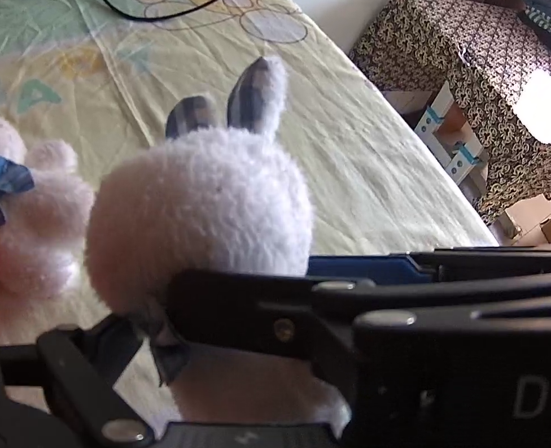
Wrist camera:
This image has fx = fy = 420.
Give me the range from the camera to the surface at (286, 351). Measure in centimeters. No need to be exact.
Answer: About 8 centimeters.
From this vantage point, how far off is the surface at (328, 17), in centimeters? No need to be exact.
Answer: About 85 centimeters.
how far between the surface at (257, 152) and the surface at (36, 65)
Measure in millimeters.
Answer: About 276 millimeters.
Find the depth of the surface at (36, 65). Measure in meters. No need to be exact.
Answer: About 0.29 meters.
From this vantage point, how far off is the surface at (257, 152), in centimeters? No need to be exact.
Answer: About 12 centimeters.
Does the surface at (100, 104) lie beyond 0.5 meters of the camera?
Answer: No.
